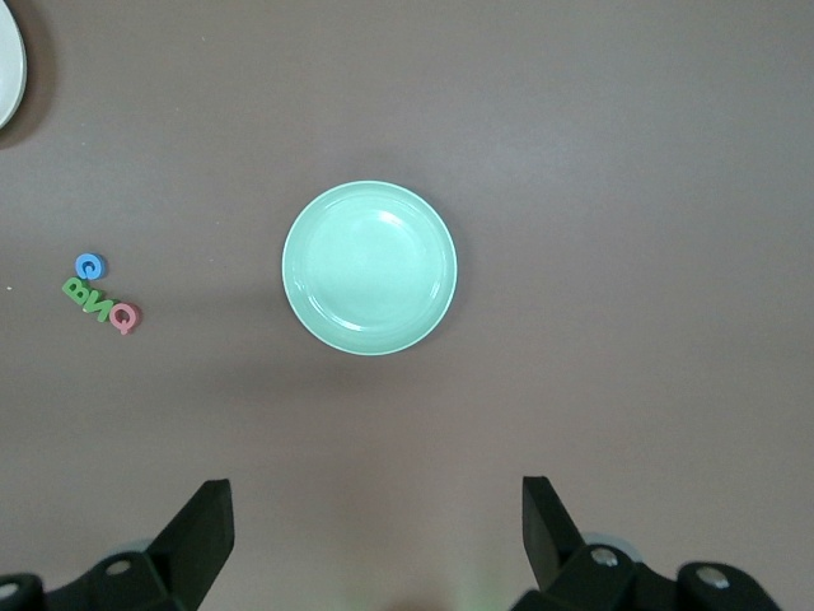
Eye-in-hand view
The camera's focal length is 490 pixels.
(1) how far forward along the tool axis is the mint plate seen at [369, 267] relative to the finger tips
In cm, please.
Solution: Still 42.6 cm.
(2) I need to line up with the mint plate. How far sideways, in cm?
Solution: Looks like 3.3 cm left.
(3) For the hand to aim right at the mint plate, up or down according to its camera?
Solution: Needs to go up.
